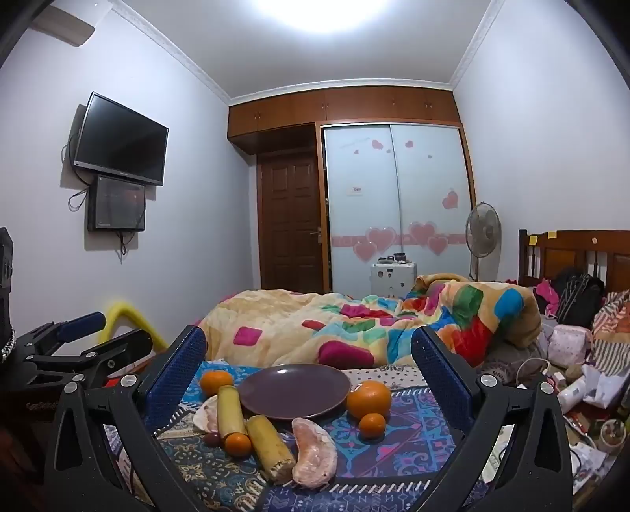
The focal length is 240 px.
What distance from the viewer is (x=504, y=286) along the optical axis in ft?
1.866

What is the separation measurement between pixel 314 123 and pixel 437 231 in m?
1.621

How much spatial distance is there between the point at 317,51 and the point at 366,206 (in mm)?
1571

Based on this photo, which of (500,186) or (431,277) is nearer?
(431,277)

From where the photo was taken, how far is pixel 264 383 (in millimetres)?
413

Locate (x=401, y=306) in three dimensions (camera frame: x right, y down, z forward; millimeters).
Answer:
(470, 226, 1142)

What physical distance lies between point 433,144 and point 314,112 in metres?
1.253

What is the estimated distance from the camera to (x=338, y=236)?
7.493 ft

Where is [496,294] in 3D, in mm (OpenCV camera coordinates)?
(568, 99, 566)

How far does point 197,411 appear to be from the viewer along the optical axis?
29.4 cm

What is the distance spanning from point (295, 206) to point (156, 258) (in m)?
1.863

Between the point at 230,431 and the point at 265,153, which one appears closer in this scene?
the point at 230,431

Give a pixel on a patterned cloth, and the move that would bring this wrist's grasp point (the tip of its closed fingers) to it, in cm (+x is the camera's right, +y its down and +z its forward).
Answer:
(406, 445), offset (12.4, 19.8, 9.6)

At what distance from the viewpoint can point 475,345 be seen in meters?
0.548

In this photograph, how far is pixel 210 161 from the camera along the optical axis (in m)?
2.091

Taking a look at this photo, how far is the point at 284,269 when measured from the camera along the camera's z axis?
9.912ft

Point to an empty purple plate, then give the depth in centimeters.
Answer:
(294, 389), 39.9 centimeters

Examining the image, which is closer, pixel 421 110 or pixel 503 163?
pixel 503 163

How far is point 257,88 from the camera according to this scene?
7.075 feet

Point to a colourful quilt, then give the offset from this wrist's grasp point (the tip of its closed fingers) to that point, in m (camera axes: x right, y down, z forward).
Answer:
(374, 323), offset (0.239, 0.186, 0.703)
